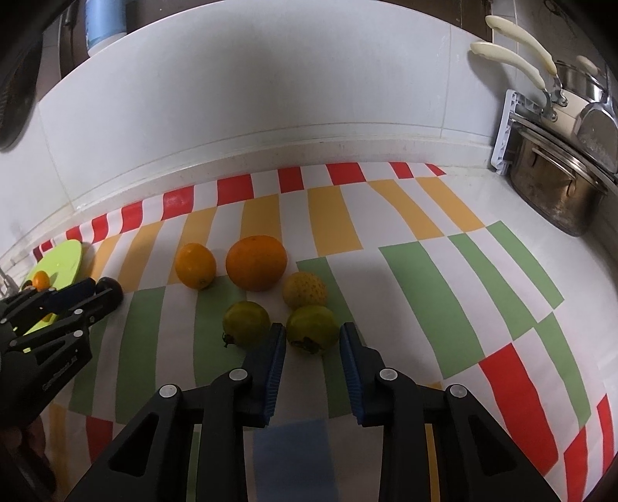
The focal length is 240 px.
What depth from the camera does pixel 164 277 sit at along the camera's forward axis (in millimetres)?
177

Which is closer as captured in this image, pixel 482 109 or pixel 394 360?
pixel 394 360

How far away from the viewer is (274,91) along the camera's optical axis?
0.706 ft

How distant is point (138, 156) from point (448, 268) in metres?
0.36

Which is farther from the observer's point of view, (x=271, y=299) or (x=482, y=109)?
(x=482, y=109)

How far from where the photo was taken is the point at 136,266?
189 millimetres

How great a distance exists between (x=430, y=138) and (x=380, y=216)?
0.19m

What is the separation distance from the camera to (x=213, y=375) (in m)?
0.12

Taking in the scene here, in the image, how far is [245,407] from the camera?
66 mm

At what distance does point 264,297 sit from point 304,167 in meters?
0.18

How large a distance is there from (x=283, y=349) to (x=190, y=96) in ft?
0.90

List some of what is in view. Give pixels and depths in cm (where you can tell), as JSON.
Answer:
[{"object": "green fruit", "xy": [312, 328], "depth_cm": 11.8}, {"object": "speckled yellow fruit", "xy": [304, 290], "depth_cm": 13.8}, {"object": "steel pot", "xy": [556, 192]}]

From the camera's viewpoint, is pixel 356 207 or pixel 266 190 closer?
pixel 356 207

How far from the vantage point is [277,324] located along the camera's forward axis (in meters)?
0.12

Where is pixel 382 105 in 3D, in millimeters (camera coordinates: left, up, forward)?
(-92, 209, 250)

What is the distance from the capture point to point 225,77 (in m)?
0.19

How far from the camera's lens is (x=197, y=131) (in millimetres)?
225

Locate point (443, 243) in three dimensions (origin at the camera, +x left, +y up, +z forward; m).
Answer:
(-0.117, 0.020, 0.191)
